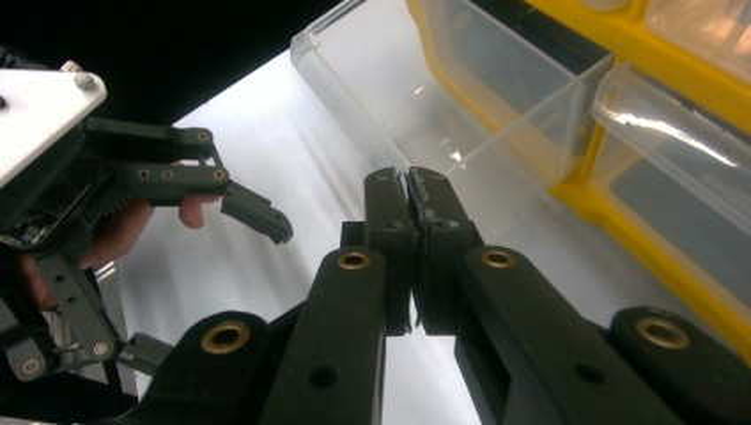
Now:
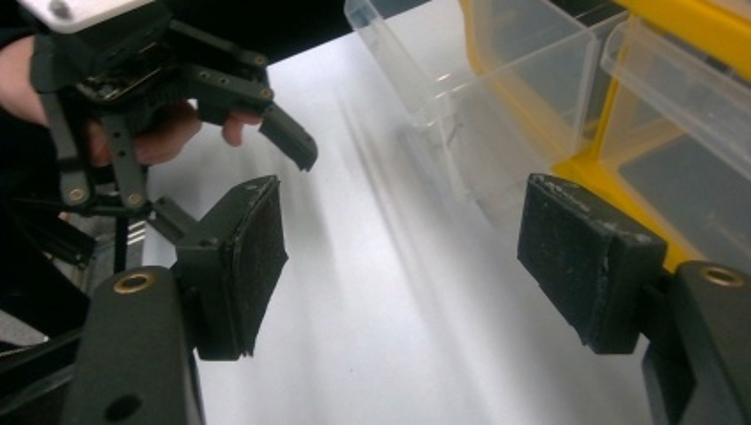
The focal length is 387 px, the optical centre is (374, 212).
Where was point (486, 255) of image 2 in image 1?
hidden
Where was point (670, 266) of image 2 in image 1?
[680, 289]
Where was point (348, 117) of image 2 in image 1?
[313, 151]
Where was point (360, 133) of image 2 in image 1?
[330, 168]
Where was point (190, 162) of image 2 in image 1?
[155, 228]
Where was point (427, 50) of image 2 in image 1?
[381, 57]
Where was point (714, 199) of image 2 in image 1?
[723, 232]
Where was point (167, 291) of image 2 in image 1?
on the gripper
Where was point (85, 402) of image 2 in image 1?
on the gripper
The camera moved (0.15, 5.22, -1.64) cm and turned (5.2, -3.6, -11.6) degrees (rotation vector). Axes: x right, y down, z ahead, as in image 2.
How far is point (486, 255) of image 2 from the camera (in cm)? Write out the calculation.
Same point in image 1: hidden, so can't triangulate
Estimated depth ≈ 22.1 cm
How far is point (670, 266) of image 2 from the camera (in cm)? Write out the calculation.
Same point in image 1: (680, 289)
Lens distortion: small
Without the rotation = (680, 289) rotated by (-5.2, 3.6, 11.6) degrees = (704, 400)
Disparity in y = 400 − 266 = 134 px
Pixels from centre = 400 − 212 = 188 px
Depth = (focal length × move down − pixels from centre × move ahead) ÷ disparity = (387 × 5.22 − 188 × (-1.64)) ÷ 134 = (2020.14 − (-308.32)) ÷ 134 = 2328.46 ÷ 134 = 17.4 cm
